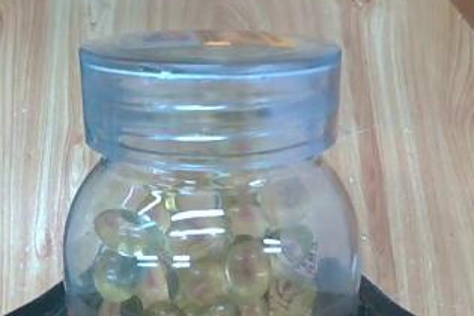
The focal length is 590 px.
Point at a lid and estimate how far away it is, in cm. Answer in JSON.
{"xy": [209, 98], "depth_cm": 7.3}
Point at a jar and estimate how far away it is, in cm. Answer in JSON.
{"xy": [212, 273], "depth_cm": 7.6}
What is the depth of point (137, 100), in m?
0.075
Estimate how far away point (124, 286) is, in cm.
7.9
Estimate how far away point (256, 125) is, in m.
0.075
